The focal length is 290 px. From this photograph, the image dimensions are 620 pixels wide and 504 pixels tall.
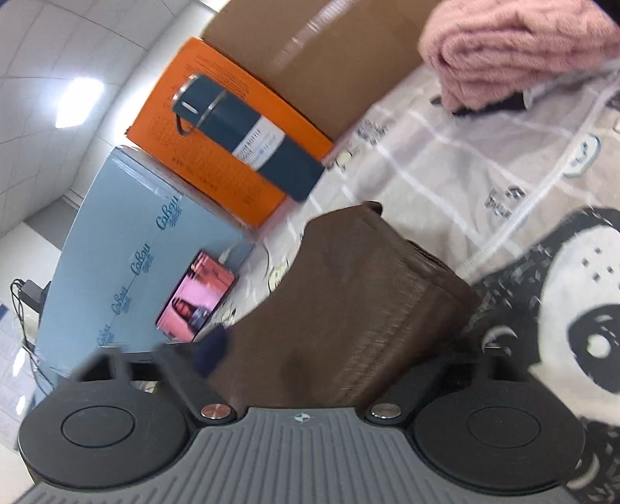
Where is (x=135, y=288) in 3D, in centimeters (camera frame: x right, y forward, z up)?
(-26.9, 41.6, -4.9)

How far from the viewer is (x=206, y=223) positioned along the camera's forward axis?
1.382 ft

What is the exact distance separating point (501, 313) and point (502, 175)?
88 millimetres

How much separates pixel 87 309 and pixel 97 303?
2.6 cm

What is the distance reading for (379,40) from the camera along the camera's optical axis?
0.321 m

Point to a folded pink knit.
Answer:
(515,50)

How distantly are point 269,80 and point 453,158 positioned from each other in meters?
0.308

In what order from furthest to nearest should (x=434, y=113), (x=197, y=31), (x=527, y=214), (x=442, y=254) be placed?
(x=197, y=31)
(x=434, y=113)
(x=442, y=254)
(x=527, y=214)

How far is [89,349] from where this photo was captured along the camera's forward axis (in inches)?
16.56

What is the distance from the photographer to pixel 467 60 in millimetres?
131

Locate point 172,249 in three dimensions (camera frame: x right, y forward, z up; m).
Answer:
(-0.197, 0.416, 0.014)

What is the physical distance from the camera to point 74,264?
371 mm

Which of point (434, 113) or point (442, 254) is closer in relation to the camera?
point (442, 254)

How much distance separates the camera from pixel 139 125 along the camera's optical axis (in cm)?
36.9

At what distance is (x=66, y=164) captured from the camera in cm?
278.2

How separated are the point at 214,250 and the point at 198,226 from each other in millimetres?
45

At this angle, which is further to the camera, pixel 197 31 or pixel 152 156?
pixel 197 31

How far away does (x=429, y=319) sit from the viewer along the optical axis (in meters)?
0.084
